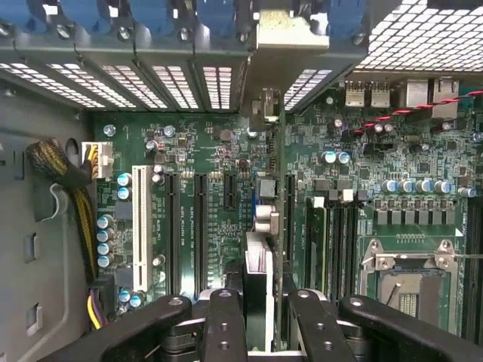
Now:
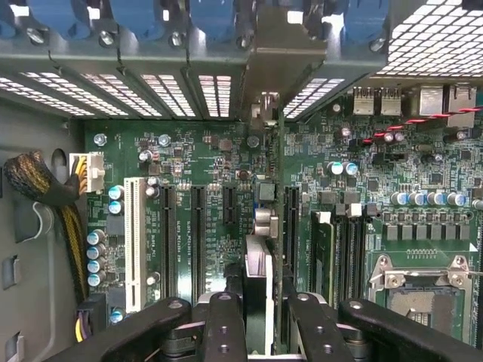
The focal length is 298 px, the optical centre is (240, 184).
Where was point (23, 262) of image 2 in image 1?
[41, 239]
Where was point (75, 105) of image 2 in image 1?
[88, 96]
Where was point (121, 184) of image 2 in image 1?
[129, 172]
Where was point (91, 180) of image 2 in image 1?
[102, 167]
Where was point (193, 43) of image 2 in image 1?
[199, 37]
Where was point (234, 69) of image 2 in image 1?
[234, 60]
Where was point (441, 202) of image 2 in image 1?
[429, 189]
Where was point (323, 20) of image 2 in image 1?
[311, 18]
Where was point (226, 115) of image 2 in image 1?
[227, 106]
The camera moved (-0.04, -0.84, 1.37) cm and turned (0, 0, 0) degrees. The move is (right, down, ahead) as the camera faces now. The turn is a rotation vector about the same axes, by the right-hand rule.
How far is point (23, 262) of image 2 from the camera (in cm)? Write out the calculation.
In image 1: (41, 239)
Lens distortion: small
Corrected for the turn = (41, 239) rotated by (0, 0, 0) degrees = (41, 239)
Shift in y = 239 - 262 = -23 px
Pixels from centre = 239 - 184 = 55 px
Depth = (focal length · move down - pixels from centre · move ahead) / shift = (298 · (-0.84) - 55 · 1.37) / (-23) = (-250.32 - 75.35) / (-23) = -325.67 / (-23) = 14.2 cm
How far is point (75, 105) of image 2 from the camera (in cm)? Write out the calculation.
In image 1: (88, 96)
Lens distortion: small
Corrected for the turn = (88, 96) rotated by (0, 0, 0) degrees = (88, 96)
Shift in x = 88 - 75 = 13 px
Pixels from centre = 88 - 240 = -152 px
Depth = (focal length · move right - pixels from centre · move ahead) / shift = (298 · (-0.04) - (-152) · 1.37) / 13 = (-11.92 - (-208.24)) / 13 = 196.32 / 13 = 15.1 cm
